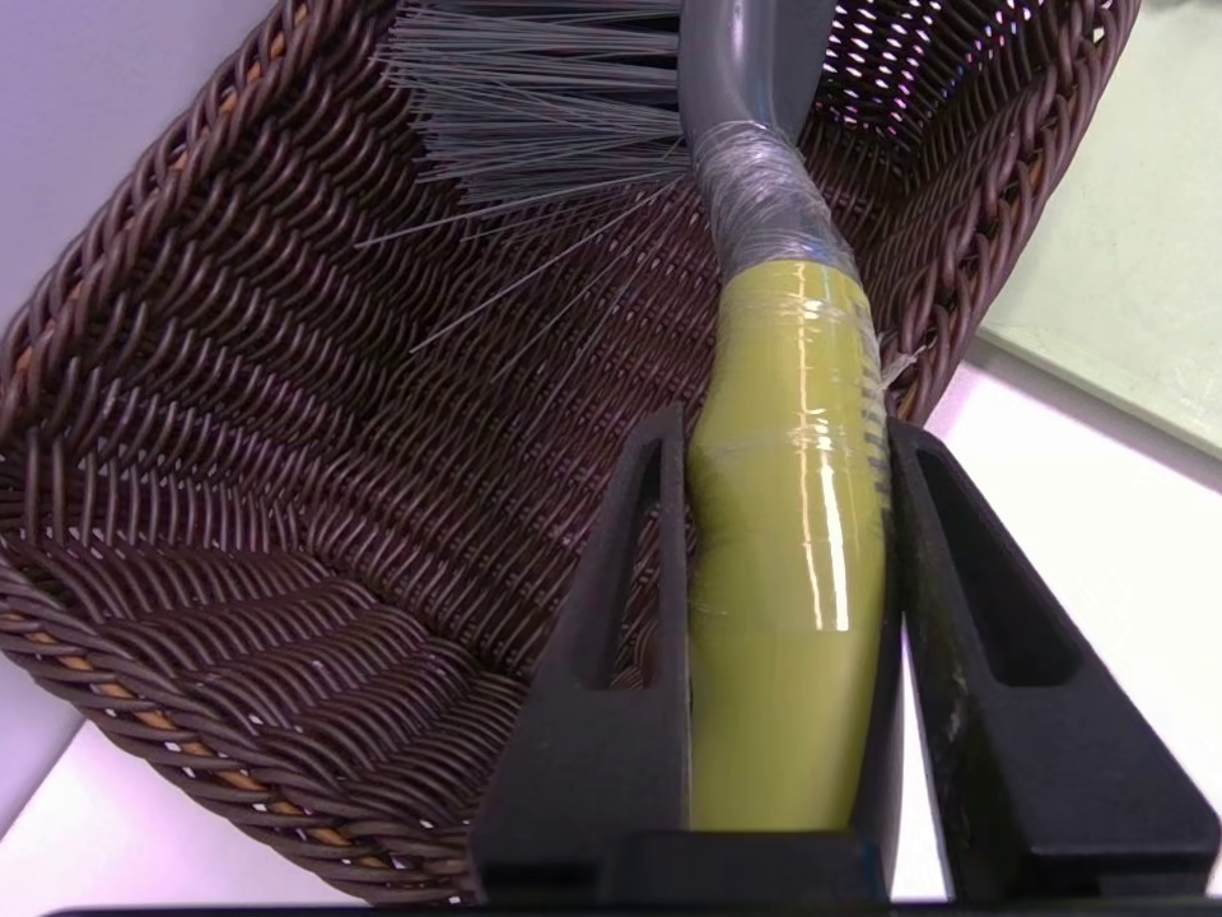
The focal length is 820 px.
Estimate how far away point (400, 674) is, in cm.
23.7
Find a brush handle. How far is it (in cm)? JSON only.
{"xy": [789, 443], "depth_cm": 10.6}
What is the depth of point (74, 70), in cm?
18.4
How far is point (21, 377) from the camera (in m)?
0.193
